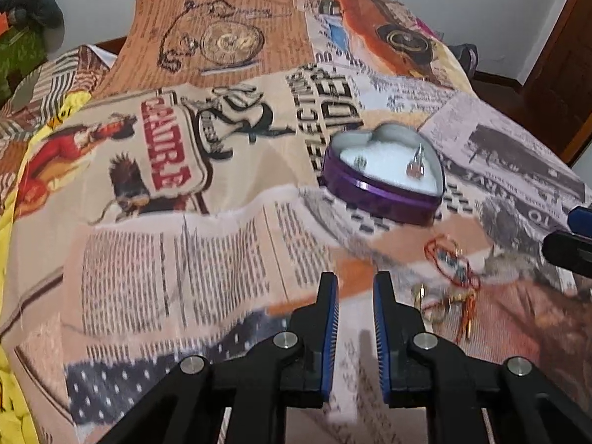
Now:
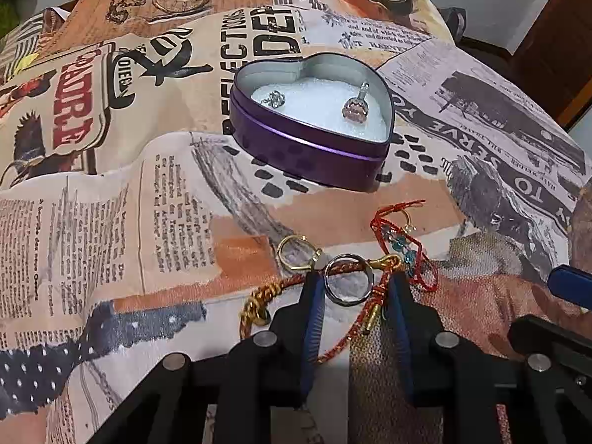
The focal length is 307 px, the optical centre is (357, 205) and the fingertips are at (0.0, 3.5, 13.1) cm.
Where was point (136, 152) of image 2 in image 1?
[248, 198]
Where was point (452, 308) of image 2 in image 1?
[489, 302]
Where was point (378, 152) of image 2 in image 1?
[435, 201]
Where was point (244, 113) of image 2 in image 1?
[342, 174]
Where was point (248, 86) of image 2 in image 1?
[339, 152]
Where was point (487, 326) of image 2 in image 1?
[512, 313]
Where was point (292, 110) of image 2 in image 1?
[371, 170]
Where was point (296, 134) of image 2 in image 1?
[381, 190]
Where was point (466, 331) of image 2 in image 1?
[499, 317]
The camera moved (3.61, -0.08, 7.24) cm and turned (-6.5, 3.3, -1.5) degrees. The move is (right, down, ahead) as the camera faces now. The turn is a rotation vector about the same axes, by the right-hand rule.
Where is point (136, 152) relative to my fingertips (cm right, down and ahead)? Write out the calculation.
Match in image 1: (248, 198)
Lens distortion: too large to triangulate
Estimated depth ≈ 14.9 cm
Right of the camera ≈ -13.5 cm
Down from the camera ≈ -3.2 cm
Offset = (right, down, depth) - fingertips = (-13.5, -3.2, 14.9) - (0.0, 3.5, 13.1) = (-13.5, -6.7, 1.8) cm
Between the fingers? no
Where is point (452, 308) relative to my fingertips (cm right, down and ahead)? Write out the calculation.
Match in image 1: (489, 302)
Lens distortion: too large to triangulate
Estimated depth ≈ 12.8 cm
Right of the camera ≈ 4.3 cm
Down from the camera ≈ 4.6 cm
Offset = (right, down, depth) - fingertips = (4.3, 4.6, 12.8) - (0.0, 3.5, 13.1) = (4.3, 1.1, -0.3) cm
Between the fingers? maybe
